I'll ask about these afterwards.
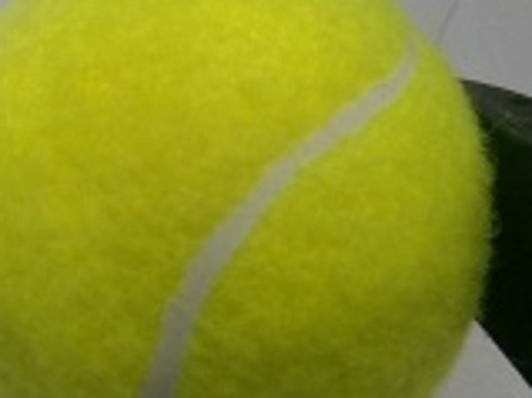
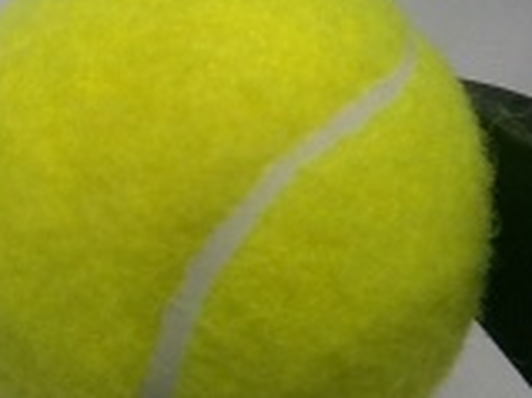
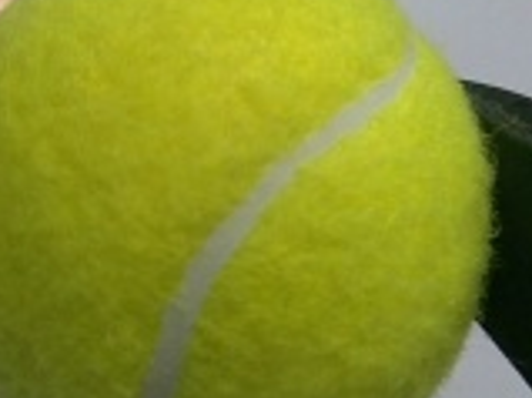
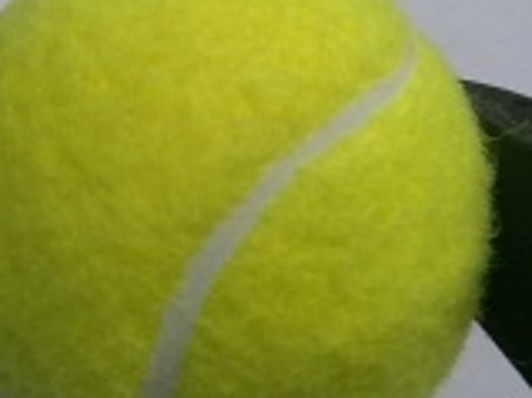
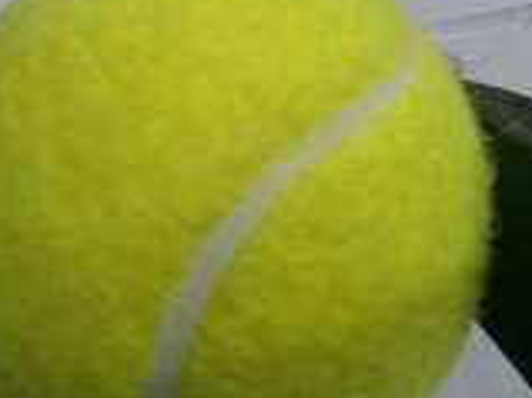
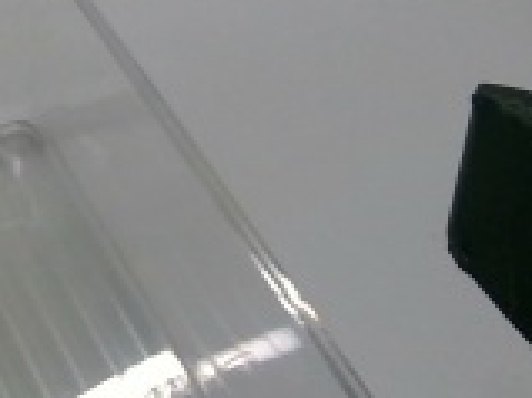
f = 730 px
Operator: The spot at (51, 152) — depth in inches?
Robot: about 9.5 inches
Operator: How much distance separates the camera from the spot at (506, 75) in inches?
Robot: about 12.8 inches
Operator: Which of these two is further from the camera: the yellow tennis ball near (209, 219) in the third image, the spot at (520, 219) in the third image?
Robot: the spot at (520, 219) in the third image
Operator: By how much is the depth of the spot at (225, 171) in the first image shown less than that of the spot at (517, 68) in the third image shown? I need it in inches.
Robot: 12.6 inches
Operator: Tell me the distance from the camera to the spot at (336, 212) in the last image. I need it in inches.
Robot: about 10.2 inches
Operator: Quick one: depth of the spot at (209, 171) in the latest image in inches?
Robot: about 10.0 inches
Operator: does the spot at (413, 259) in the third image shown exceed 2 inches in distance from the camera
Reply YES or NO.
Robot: YES
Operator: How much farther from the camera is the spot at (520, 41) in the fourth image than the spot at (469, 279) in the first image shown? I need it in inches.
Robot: 9.3 inches
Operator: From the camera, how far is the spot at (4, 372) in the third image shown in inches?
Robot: about 2.5 inches
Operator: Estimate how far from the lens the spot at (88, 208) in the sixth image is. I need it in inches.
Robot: about 9.1 inches
